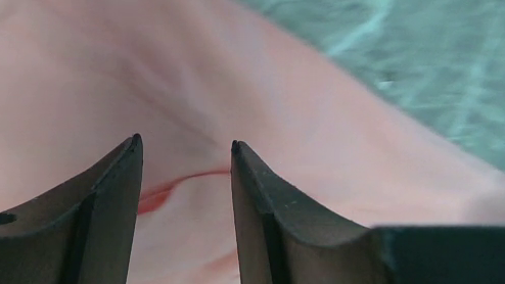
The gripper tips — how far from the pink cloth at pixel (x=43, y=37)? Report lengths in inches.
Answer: 2.8 inches
